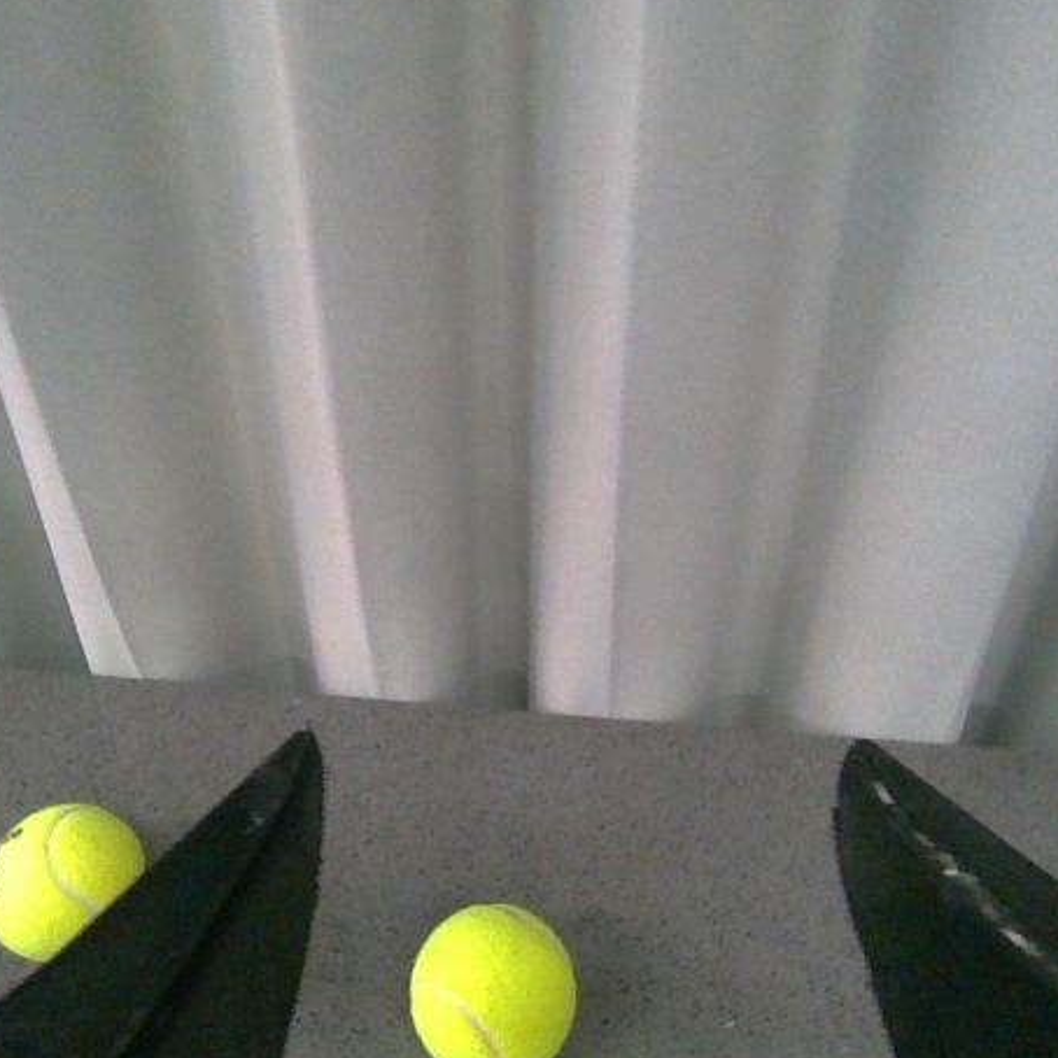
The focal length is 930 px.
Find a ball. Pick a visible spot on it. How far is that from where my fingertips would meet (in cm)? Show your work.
Where the fingertips would meet: pixel (563, 763), depth ≈ 10.0 cm
Ball: pixel (492, 975), depth ≈ 36.2 cm
Ahead = object depth - fingertip depth = 36.2 - 10.0 = 26.2 cm
Right of the fingertips ≈ -0.7 cm
Down from the fingertips ≈ 14.2 cm
Total distance = √(ahead² + right² + down²) = √(26.2² + (-0.7)² + 14.2²) = 29.8 cm
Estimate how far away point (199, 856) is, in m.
0.079
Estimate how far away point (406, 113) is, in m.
0.399
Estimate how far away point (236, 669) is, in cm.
62.5
